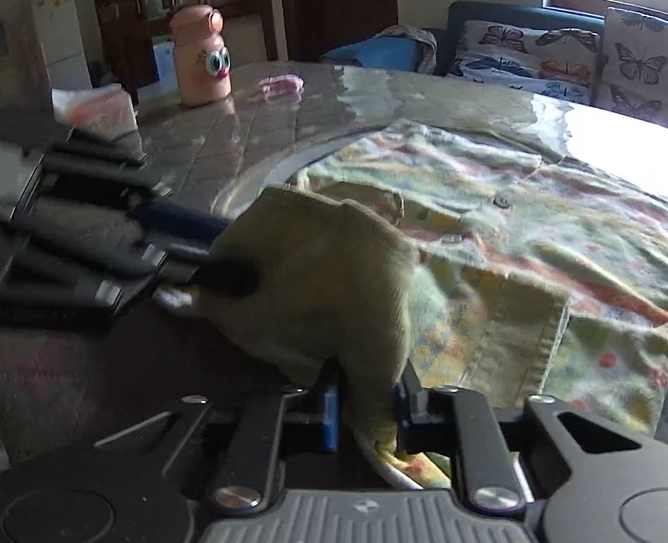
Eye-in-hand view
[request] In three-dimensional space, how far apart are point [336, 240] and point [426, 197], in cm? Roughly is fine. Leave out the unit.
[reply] 21
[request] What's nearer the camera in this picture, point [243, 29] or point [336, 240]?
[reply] point [336, 240]
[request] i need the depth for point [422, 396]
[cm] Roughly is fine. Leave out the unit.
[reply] 11
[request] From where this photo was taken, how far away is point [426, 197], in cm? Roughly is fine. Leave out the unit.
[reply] 33
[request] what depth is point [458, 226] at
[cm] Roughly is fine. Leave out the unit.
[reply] 29
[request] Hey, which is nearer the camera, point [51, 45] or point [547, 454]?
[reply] point [547, 454]
